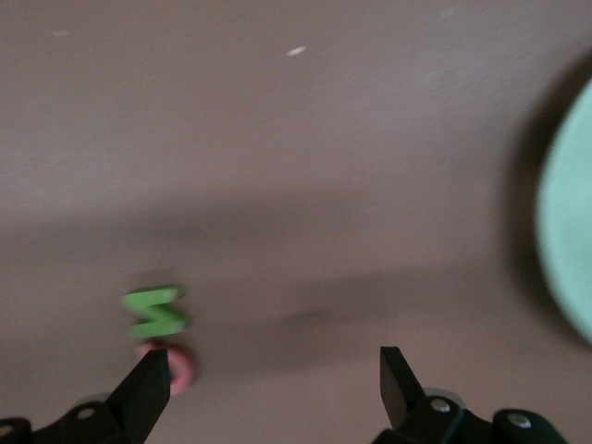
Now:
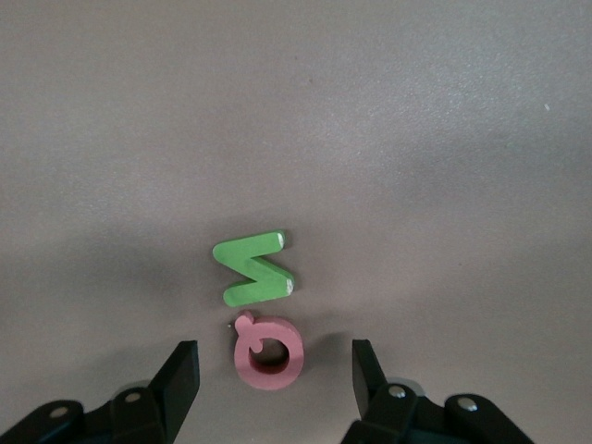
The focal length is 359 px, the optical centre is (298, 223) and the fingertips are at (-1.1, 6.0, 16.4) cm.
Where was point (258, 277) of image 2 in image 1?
[156, 318]
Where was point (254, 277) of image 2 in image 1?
[153, 318]
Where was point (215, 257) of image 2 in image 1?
[123, 304]
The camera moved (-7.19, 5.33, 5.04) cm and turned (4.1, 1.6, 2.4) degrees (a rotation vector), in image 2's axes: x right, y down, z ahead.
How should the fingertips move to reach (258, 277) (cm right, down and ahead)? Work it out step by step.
Match in image 1: (156, 318)
Lens distortion: small
Without the rotation = (156, 318) rotated by (-4.1, -1.6, -2.4) degrees = (146, 354)
Parallax in x = 146 - 258 = -112 px
Pixels from centre = 146 - 298 = -152 px
Depth = (focal length * move right - pixels from centre * move ahead) / parallax = (359 * (-7.19) - (-152) * 5.04) / (-112) = (-2581.21 - (-766.08)) / (-112) = -1815.13 / (-112) = 16.2 cm
Right of the camera = (x - centre x) * depth / focal length = (258 - 298) * 16.2 / 359 = -1.8 cm
Down from the camera = (y - centre y) * depth / focal length = (277 - 223) * 16.2 / 359 = 2.4 cm
From the fingertips = (right, down, depth) - fingertips = (-1.8, 2.4, 16.2) - (-1.1, 6.0, 16.4) = (-0.7, -3.6, -0.2) cm
Would closing now pinch that exact spot? no
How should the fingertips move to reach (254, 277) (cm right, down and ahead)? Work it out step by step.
Match in image 1: (153, 318)
Lens distortion: small
Without the rotation = (153, 318) rotated by (-4.1, -1.6, -2.4) degrees = (143, 354)
Parallax in x = 143 - 254 = -111 px
Pixels from centre = 143 - 298 = -155 px
Depth = (focal length * move right - pixels from centre * move ahead) / parallax = (359 * (-7.19) - (-155) * 5.04) / (-111) = (-2581.21 - (-781.2)) / (-111) = -1800.01 / (-111) = 16.2 cm
Right of the camera = (x - centre x) * depth / focal length = (254 - 298) * 16.2 / 359 = -2.0 cm
Down from the camera = (y - centre y) * depth / focal length = (277 - 223) * 16.2 / 359 = 2.4 cm
From the fingertips = (right, down, depth) - fingertips = (-2.0, 2.4, 16.2) - (-1.1, 6.0, 16.4) = (-0.9, -3.6, -0.2) cm
Would closing now pinch that exact spot? no
